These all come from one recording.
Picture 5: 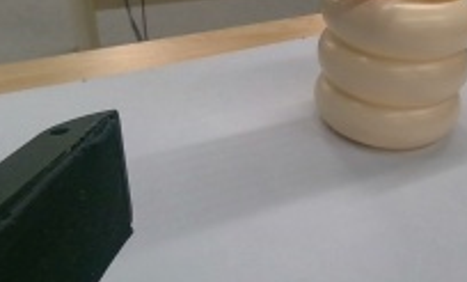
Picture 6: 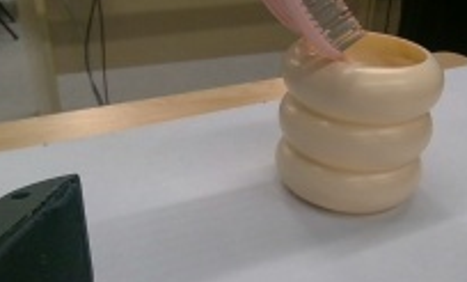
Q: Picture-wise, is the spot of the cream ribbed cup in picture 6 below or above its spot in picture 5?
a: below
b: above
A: a
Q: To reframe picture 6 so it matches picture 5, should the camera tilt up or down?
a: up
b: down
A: b
